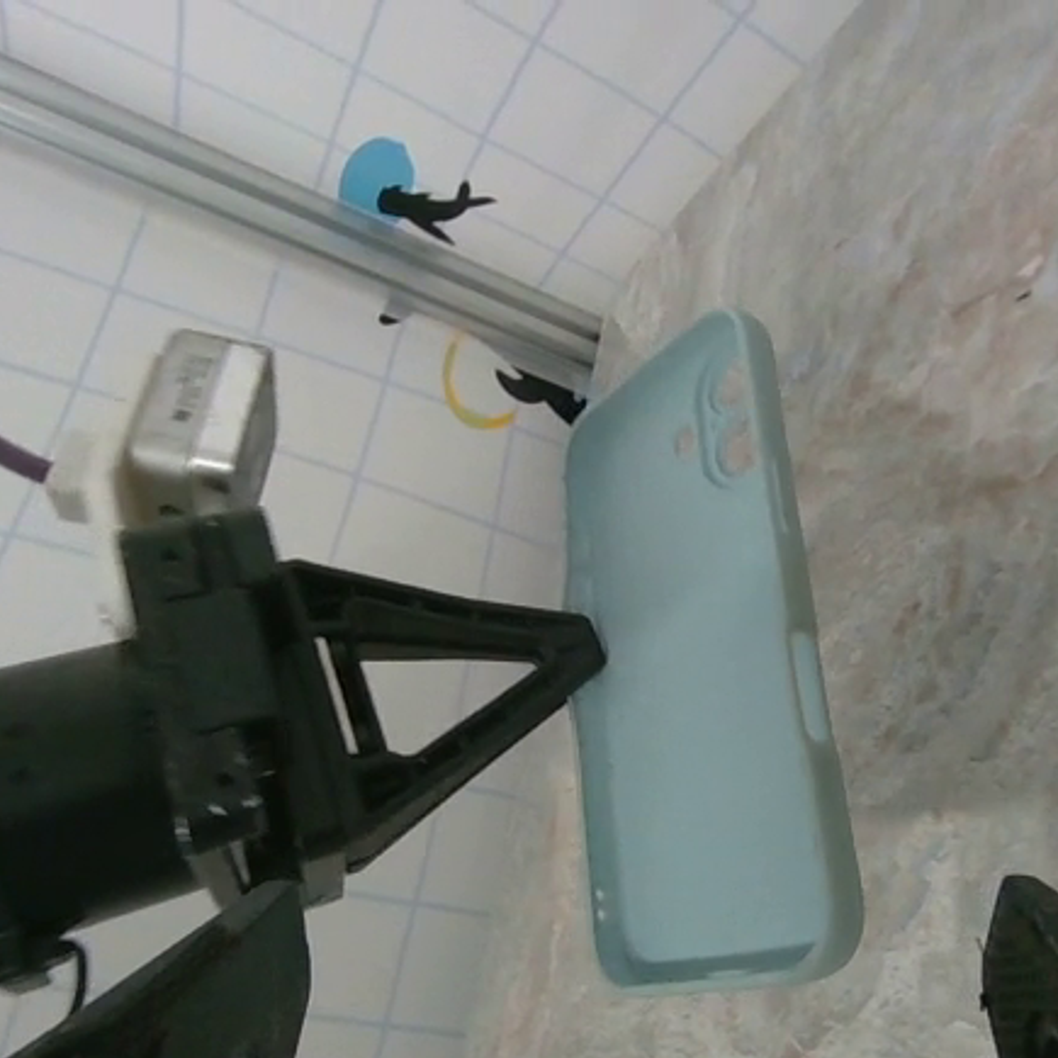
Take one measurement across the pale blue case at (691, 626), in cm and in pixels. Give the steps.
True span ≈ 14.7 cm
Opposite edges: (658, 356), (736, 986)
Apparent span = √((736 - 658)² + (986 - 356)²) = 635 px
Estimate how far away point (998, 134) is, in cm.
30.2
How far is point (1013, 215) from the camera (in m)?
0.284
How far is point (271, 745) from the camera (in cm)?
17.9
